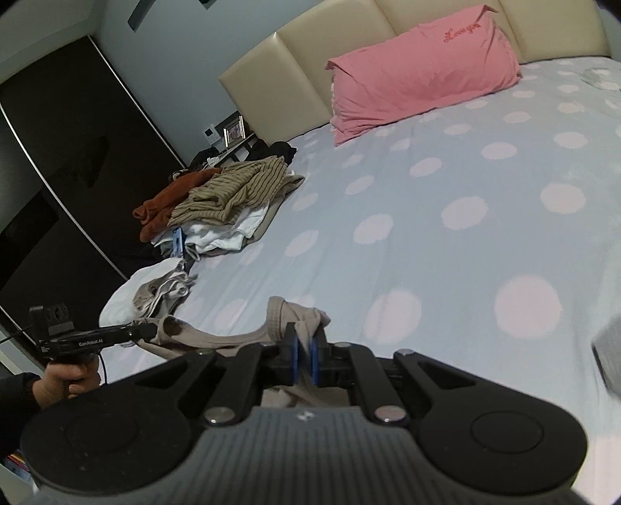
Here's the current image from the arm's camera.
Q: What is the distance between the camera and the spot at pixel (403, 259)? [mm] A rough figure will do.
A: Seen from the camera, the spot at pixel (403, 259) lies at a depth of 360 mm.
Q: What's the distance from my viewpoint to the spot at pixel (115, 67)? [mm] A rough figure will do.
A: The spot at pixel (115, 67) appears at a camera distance of 1493 mm.
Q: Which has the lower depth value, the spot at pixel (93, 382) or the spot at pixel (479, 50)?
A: In the depth comparison of the spot at pixel (93, 382) and the spot at pixel (479, 50), the closer one is the spot at pixel (93, 382).
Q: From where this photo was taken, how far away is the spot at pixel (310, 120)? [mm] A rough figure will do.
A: Along the camera's viewing axis, the spot at pixel (310, 120) is 1296 mm out.
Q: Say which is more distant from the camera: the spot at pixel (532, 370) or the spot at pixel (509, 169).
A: Comparing how far the spot at pixel (532, 370) and the spot at pixel (509, 169) are from the camera, the farther is the spot at pixel (509, 169).
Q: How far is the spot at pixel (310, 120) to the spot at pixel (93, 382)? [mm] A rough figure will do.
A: The segment joining the spot at pixel (310, 120) and the spot at pixel (93, 382) has a length of 1355 mm.
